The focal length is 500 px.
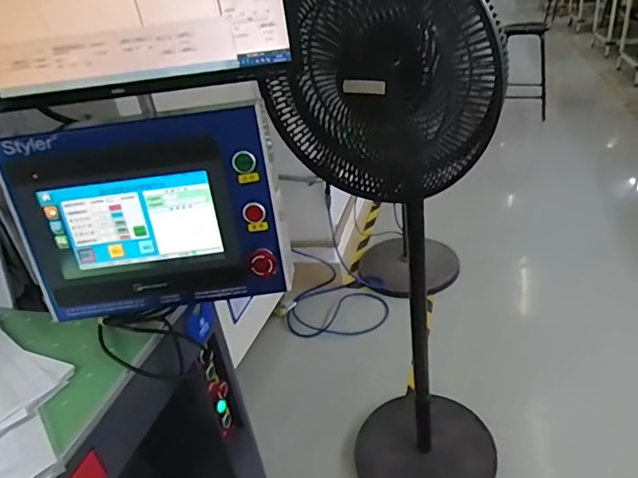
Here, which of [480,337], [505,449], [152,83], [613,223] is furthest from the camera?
[613,223]

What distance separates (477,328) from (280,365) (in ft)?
2.309

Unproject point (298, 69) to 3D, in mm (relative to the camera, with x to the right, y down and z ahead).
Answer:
(-26, -218, 646)

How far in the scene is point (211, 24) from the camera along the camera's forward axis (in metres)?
0.584

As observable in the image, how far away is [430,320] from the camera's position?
175.1 centimetres

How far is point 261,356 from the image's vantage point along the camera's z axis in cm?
182.2

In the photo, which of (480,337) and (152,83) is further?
(480,337)

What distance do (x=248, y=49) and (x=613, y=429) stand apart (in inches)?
49.50

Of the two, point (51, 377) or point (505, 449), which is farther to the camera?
point (505, 449)

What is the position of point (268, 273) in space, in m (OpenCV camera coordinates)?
(-0.069, 0.047, 0.694)

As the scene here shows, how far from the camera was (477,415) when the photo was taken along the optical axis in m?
1.337

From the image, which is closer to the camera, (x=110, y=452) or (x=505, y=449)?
(x=110, y=452)

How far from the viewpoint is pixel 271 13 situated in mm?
579

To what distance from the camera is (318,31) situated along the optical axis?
2.602 feet

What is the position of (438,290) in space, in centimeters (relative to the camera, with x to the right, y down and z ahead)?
(47.1, 20.4, 194.9)

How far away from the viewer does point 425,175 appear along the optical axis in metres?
0.824

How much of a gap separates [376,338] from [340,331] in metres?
0.143

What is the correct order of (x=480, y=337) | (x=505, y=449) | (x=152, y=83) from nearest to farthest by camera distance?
(x=152, y=83)
(x=505, y=449)
(x=480, y=337)

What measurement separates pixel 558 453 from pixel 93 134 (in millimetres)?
1260

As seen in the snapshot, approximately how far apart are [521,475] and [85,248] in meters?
1.135

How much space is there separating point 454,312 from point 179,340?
119.4cm

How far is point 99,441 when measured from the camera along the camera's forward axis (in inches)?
26.67

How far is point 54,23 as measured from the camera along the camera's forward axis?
2.611 feet
